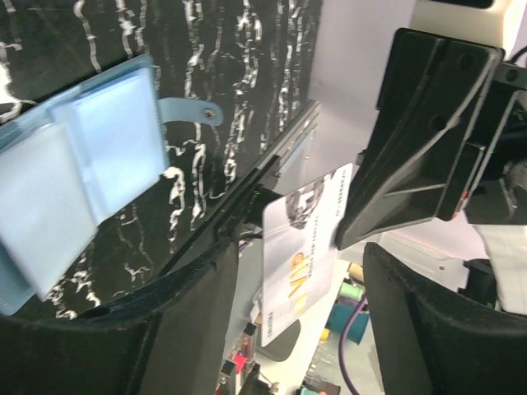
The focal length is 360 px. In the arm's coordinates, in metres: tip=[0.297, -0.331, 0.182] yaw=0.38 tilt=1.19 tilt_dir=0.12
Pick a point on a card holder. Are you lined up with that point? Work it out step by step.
Card holder: pixel (62, 166)
Going straight down, the gripper lands at: (289, 239)
Error right in the picture ≈ 0.002 m
Error up in the picture ≈ -0.034 m, after correcting for the viewing angle (in raw pixels, the point is above the landing spot)
Picture right, in the arm's axes = (cos(yaw), sin(yaw)) = (cos(0.38), sin(0.38)) = (0.929, 0.371)
Picture up, in the arm's axes = (-sin(yaw), cos(yaw)) = (-0.371, 0.929)
Move = error right · picture right + error up · picture up = 0.002 · (0.929, 0.371) + (-0.034) · (-0.371, 0.929) = (0.014, -0.031) m
Goal = tip + move = (0.297, -0.331) + (0.014, -0.031) = (0.311, -0.362) m
Distance to move = √(0.014² + (-0.031)²) = 0.034 m
Lined up (within 0.02 m)? 0.034 ≥ 0.02, so no
